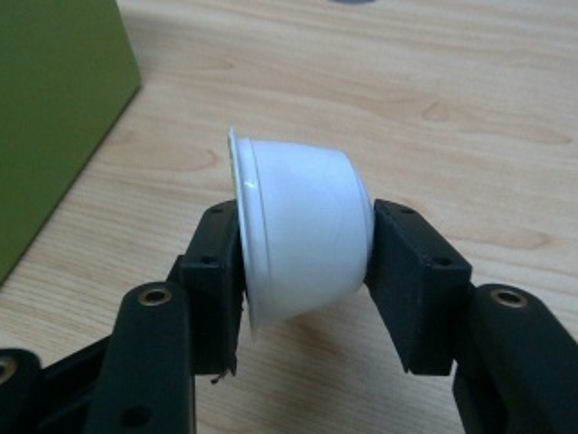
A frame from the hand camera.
Work out how far the surface at (38, 369) is from the surface at (185, 344).

0.021 m

Work out how far the surface at (120, 179) is from the surface at (548, 94).

0.210 m

Work out how far the surface at (83, 293) is from the surface at (271, 378).

0.072 m

When you look at this picture and think about how far things are from the camera, which would you say is nearer, the surface at (83, 293) or the surface at (38, 369)?

The surface at (38, 369)

what is distance of the surface at (120, 179) to the camera

0.163 m

What's the camera's distance to the surface at (452, 62)?

0.214 m

